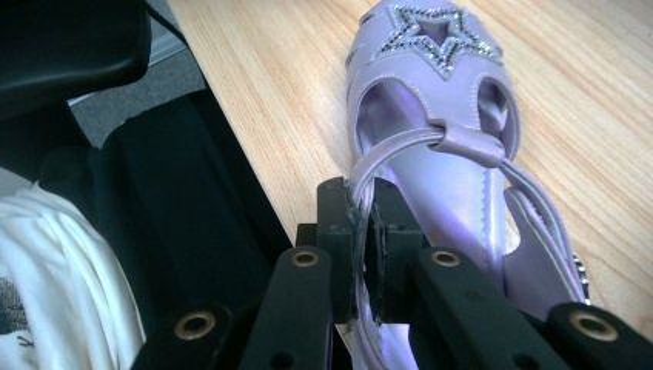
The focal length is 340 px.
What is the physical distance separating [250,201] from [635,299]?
20.4cm

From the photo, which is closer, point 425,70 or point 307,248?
point 307,248

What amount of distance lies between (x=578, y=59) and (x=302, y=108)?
0.142 metres

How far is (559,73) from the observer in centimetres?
16.5

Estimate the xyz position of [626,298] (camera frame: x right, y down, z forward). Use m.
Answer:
(0.113, 0.043, 0.126)

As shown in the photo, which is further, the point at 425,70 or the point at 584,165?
the point at 584,165

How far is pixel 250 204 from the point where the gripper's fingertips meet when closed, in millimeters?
137

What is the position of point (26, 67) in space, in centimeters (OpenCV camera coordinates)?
(-21.4, -8.4, 23.8)

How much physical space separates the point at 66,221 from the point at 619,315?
30.0cm

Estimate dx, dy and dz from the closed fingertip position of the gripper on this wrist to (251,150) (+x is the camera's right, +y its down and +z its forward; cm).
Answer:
(-4.7, -2.4, 5.9)

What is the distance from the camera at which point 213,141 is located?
0.849 feet

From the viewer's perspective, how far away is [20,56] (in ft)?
0.795

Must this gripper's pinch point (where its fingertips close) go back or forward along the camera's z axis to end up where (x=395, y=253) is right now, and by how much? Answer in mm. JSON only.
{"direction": "back", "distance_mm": 35}

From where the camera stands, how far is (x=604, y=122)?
0.502 ft

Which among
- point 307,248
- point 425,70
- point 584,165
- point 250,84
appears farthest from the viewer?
point 250,84

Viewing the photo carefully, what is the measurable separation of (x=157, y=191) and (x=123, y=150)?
0.180 ft

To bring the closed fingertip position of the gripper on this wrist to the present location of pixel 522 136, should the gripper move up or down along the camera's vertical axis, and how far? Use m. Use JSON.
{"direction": "up", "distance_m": 0.029}

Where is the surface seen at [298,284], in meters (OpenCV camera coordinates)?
(-0.005, 0.019, 0.063)

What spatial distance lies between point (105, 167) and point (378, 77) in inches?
9.53

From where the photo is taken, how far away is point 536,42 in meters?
0.174

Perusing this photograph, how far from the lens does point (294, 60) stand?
0.622 ft

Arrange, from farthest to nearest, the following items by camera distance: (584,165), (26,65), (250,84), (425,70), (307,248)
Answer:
(26,65) > (250,84) > (584,165) > (425,70) > (307,248)

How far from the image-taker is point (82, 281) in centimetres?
19.7

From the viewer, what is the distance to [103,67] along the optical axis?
23.8 centimetres

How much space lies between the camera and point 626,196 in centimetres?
14.0

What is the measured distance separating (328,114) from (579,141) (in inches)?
4.62

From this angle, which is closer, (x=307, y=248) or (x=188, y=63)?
(x=307, y=248)
